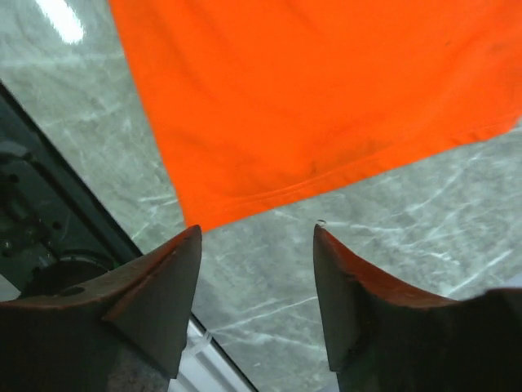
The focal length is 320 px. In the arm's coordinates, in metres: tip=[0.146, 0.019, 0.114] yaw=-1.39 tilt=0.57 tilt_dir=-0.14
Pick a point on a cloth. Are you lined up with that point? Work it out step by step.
Cloth: at (280, 102)
Where the gripper would land: (234, 173)
Offset right in the picture ≈ 0.035 m
Offset up in the picture ≈ 0.053 m
Picture right, in the arm's axes = (cos(yaw), sin(yaw)) = (cos(-1.39), sin(-1.39)) = (0.180, -0.984)
Picture up, in the arm's axes = (-sin(yaw), cos(yaw)) = (0.984, 0.180)
Move = offset right × picture right + offset up × picture up = 0.035 × (0.180, -0.984) + 0.053 × (0.984, 0.180) = (0.058, -0.025) m
New position = tip + move = (0.146, 0.019) + (0.058, -0.025) = (0.204, -0.006) m
Length of the move = √(0.058² + (-0.025)²) = 0.063 m
Lined up (within 0.02 m)? 0.063 ≥ 0.02, so no
